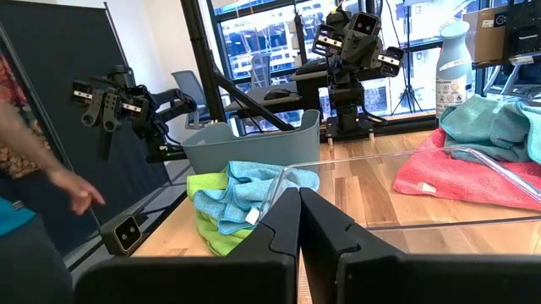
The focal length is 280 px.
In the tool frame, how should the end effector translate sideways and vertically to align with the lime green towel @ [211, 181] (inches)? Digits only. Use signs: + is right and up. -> (-5.0, -6.6)
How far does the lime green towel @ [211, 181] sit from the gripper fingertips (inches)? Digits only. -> 16.0
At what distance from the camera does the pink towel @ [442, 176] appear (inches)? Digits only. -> 17.0
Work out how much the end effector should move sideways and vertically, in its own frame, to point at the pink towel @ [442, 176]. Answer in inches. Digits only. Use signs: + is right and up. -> (9.9, -5.2)
